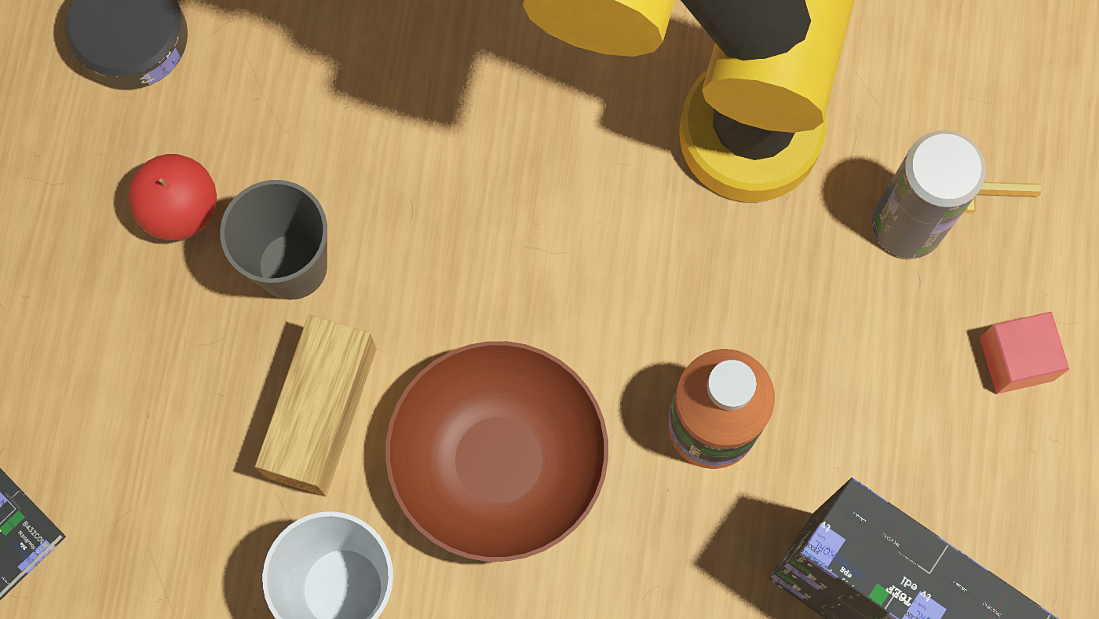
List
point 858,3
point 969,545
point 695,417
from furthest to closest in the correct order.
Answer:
1. point 858,3
2. point 969,545
3. point 695,417

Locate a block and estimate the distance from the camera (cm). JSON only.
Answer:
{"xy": [316, 405], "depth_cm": 121.0}

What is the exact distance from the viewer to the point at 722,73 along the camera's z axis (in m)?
1.112

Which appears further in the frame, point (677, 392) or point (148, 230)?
point (148, 230)

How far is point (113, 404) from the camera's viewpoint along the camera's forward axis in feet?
4.143

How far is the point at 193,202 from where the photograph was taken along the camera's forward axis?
1248mm

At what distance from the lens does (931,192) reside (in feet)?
3.806

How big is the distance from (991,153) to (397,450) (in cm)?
48.7

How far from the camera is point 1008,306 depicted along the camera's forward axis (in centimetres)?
128.0

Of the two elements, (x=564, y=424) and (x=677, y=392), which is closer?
(x=677, y=392)

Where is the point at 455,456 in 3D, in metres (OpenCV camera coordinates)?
(-0.066, 0.104, 1.249)

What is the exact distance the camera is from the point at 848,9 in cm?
113.6

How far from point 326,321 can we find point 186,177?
14.5 cm

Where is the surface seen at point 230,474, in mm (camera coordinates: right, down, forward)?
(-225, 116, 1250)

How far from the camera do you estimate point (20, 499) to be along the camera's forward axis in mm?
1231

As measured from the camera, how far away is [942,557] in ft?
3.505

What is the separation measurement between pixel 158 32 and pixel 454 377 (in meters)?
0.336

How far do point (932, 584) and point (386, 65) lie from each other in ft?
1.831
